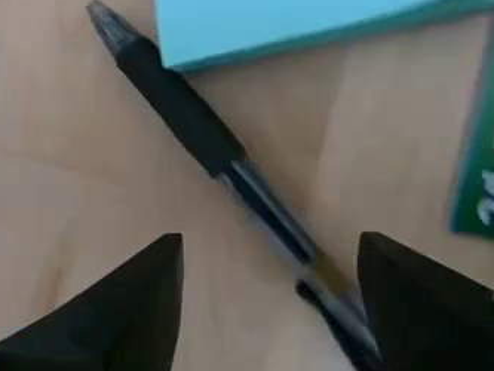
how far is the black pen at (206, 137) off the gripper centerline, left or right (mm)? 15 to the left
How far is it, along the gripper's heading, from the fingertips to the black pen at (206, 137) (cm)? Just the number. 1.5
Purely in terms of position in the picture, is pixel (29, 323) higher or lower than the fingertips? lower
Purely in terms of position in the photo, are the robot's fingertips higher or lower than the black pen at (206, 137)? lower
